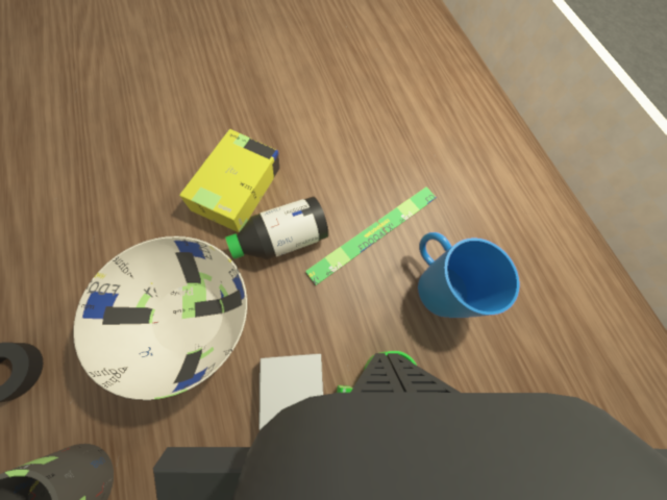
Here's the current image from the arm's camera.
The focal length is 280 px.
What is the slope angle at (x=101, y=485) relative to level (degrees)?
89
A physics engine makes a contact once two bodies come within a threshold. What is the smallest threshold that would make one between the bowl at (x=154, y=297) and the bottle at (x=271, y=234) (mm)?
18
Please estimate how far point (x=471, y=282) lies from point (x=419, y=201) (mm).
146
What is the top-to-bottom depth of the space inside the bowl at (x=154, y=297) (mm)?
67
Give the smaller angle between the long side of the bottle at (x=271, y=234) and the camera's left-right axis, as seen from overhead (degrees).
24
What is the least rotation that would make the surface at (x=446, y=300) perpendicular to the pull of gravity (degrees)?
87
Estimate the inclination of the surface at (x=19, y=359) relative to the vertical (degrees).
90
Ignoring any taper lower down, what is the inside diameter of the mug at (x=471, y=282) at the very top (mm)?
85
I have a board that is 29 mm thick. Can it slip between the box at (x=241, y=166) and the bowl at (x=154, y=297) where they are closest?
yes
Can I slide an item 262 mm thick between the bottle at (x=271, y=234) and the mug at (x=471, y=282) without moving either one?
no
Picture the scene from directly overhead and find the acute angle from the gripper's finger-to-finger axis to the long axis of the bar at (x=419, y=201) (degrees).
38
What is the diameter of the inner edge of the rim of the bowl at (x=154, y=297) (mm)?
160
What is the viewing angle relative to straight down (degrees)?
21
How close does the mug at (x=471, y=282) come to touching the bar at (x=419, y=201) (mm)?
50
